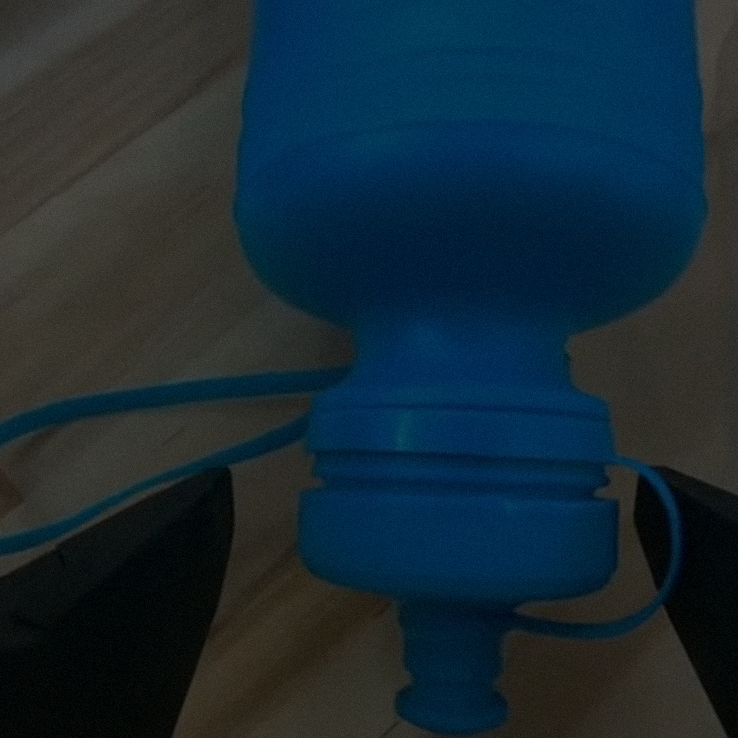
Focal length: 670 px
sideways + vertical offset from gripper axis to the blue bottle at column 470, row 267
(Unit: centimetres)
Right: 0.1 cm, then up: 4.1 cm
